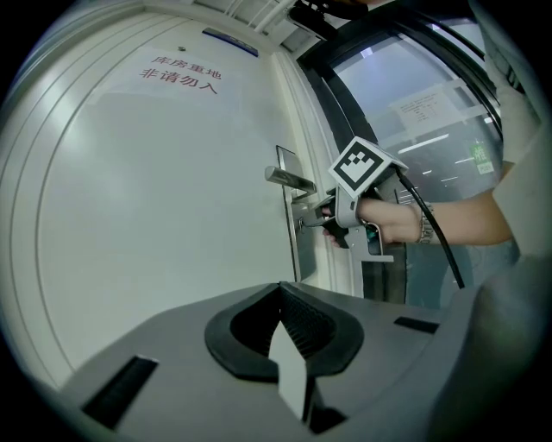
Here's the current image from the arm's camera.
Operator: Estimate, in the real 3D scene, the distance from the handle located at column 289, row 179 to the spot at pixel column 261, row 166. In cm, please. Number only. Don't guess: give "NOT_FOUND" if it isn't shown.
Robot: 8.9
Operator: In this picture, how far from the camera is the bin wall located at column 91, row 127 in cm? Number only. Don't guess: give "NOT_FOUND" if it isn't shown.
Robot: NOT_FOUND
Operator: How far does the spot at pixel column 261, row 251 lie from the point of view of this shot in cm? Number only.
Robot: 22.3
